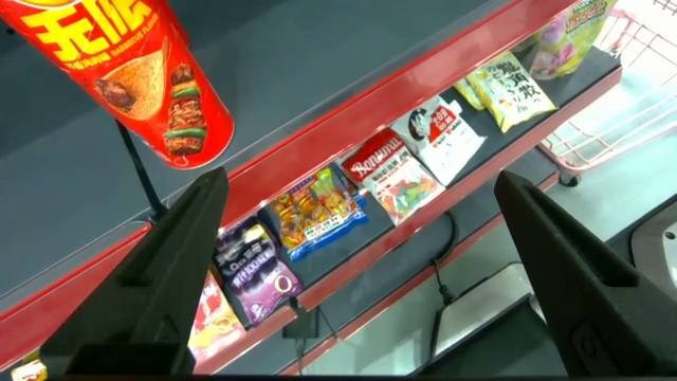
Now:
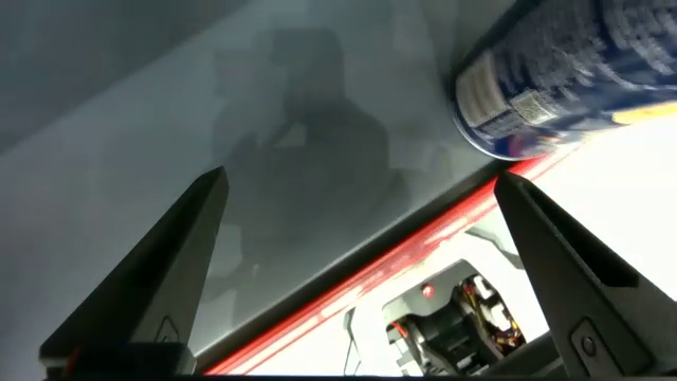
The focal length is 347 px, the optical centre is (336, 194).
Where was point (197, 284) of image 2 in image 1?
on the gripper
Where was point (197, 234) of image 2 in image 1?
on the gripper
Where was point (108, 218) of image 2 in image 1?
[298, 39]
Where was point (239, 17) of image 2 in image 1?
out of view
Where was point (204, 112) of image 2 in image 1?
out of view
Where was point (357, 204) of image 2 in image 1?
[437, 19]
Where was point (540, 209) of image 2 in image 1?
on the gripper
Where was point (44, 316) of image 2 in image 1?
[262, 81]
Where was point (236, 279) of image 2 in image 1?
[370, 56]
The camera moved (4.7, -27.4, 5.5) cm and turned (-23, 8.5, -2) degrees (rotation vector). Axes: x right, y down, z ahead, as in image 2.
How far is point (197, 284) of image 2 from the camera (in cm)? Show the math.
Match in image 1: it moves with the camera, so can't triangulate
Depth by eye ~ 10.2 cm
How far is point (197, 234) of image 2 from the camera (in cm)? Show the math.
Match in image 1: it moves with the camera, so can't triangulate
Depth by eye ~ 10.1 cm
